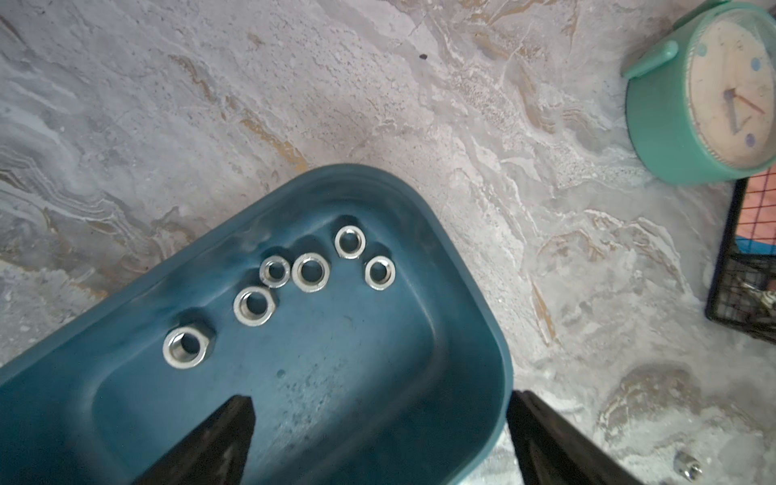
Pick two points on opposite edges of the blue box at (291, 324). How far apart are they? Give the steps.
Physical span: about 18.7 cm
Opposite edges: (67, 324), (497, 324)
Apparent span = 497 - 67 = 430 px
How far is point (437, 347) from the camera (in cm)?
19.8
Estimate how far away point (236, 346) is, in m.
0.18
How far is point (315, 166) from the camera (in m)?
0.19
